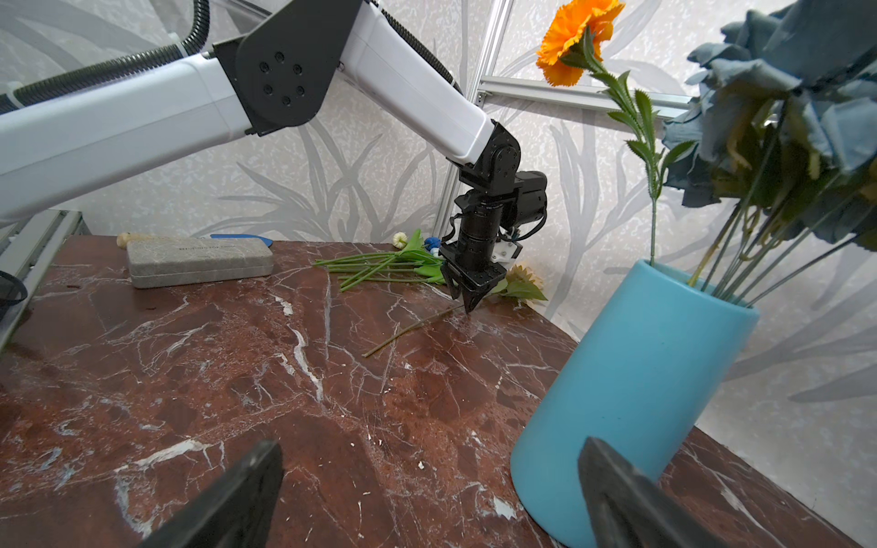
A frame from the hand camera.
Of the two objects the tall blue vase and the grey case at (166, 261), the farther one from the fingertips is the grey case.
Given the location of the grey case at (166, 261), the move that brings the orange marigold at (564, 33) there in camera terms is 17.7 in to the left, 7.2 in down and 4.5 in forward.
